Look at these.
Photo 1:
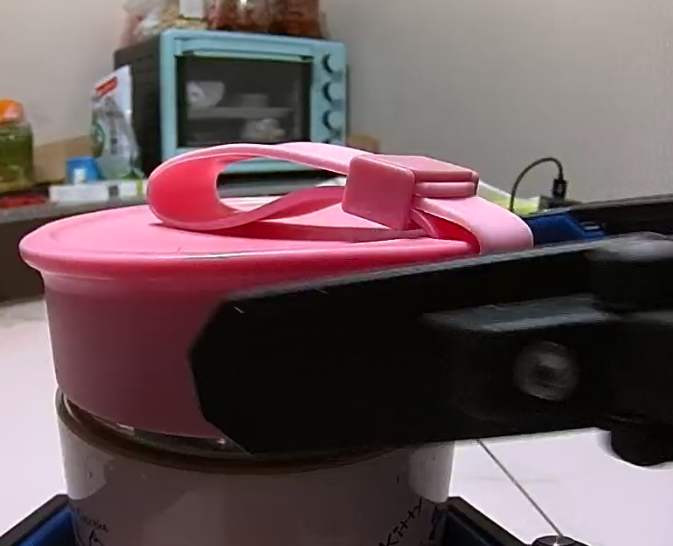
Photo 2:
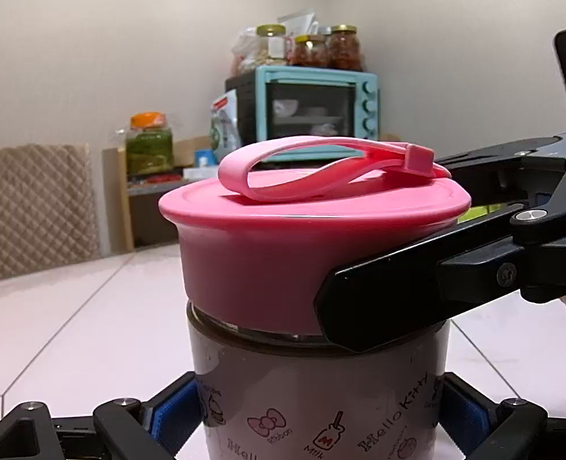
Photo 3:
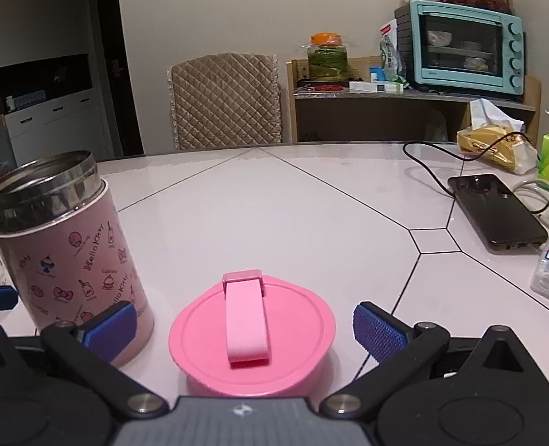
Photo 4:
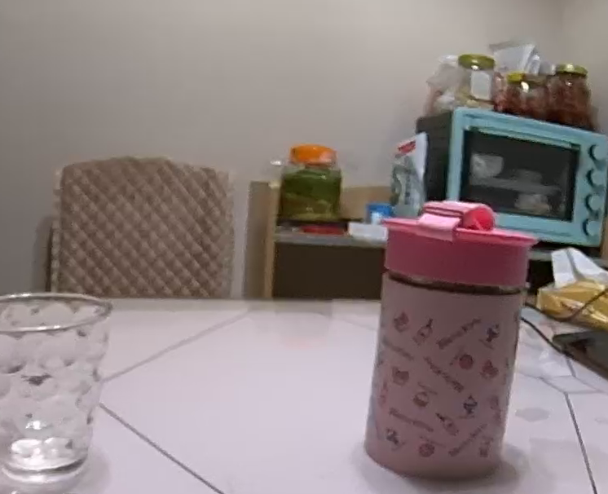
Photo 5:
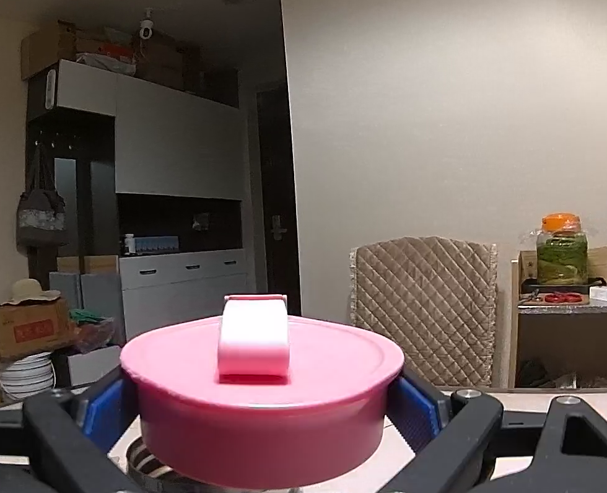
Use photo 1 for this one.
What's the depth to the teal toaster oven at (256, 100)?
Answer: around 1.31 metres
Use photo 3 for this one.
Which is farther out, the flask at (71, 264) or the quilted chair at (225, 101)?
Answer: the quilted chair
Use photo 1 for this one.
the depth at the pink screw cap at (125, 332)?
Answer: around 0.08 metres
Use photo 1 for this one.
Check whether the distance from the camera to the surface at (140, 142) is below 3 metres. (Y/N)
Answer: Y
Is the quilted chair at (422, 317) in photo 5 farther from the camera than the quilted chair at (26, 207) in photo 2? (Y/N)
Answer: Y
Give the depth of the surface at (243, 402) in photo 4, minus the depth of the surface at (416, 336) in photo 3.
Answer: 0.32 metres
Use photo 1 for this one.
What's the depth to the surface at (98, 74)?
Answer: around 1.31 metres
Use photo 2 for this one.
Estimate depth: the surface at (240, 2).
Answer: around 1.37 metres
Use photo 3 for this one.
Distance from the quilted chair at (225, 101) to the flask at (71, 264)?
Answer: around 1.12 metres
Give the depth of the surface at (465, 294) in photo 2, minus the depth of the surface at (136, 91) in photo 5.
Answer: -2.29 metres
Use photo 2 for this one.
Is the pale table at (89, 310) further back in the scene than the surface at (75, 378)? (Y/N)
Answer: Y
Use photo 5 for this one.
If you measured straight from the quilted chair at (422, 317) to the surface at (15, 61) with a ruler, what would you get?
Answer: around 2.36 metres
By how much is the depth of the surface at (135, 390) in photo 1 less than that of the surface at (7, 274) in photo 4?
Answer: 1.35 metres
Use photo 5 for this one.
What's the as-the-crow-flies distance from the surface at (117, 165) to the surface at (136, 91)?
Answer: around 0.46 metres
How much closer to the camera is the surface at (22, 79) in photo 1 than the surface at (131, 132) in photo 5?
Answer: 1.16 metres
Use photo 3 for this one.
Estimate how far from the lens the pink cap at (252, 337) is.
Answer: around 0.15 metres
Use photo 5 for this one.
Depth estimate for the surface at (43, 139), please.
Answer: around 2.16 metres
